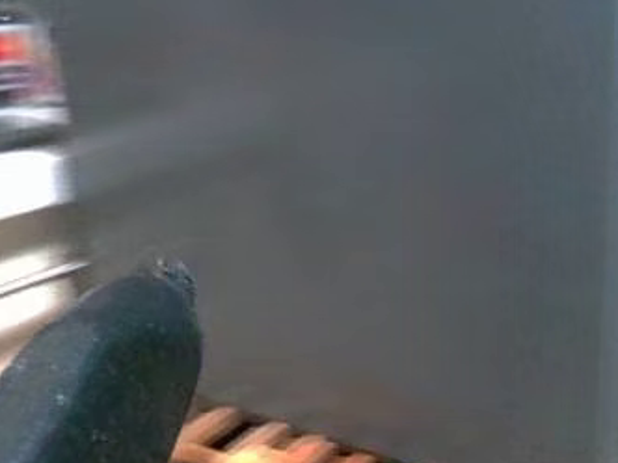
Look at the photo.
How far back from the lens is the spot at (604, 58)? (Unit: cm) about 22.5 centimetres
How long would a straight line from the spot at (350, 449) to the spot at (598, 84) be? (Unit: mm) about 226 millimetres
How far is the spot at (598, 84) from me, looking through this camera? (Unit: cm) about 22.9 centimetres
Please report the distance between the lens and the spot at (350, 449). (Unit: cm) about 37.8 centimetres
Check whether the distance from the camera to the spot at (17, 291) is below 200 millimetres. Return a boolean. false
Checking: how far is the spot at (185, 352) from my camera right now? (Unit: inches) about 3.6 inches
